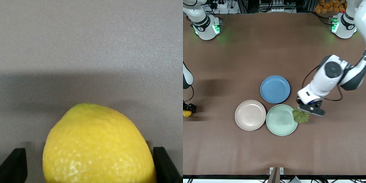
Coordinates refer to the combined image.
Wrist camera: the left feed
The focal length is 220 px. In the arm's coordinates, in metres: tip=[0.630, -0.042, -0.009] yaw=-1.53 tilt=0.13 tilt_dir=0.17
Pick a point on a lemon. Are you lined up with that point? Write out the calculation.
Lemon: at (98, 157)
Spot straight below the gripper: (90, 150)
Gap right in the image ≈ 0.009 m
Gap up in the image ≈ 0.017 m, after correcting for the viewing angle (in raw pixels, the point is below the landing spot)
Image right, in the arm's axes = (cos(yaw), sin(yaw)) = (cos(-1.53), sin(-1.53)) = (0.041, -0.999)
Image up, in the arm's axes = (-sin(yaw), cos(yaw)) = (0.999, 0.041)
Move = gap right * image right + gap up * image up = 0.009 * (0.041, -0.999) + 0.017 * (0.999, 0.041) = (0.017, -0.008) m
Target = tip + move = (0.630, -0.042) + (0.017, -0.008) = (0.647, -0.050) m
Length of the move = sqrt(0.017^2 + (-0.008)^2) = 0.019 m
Lined up (within 0.02 m)? 0.019 < 0.02, so yes
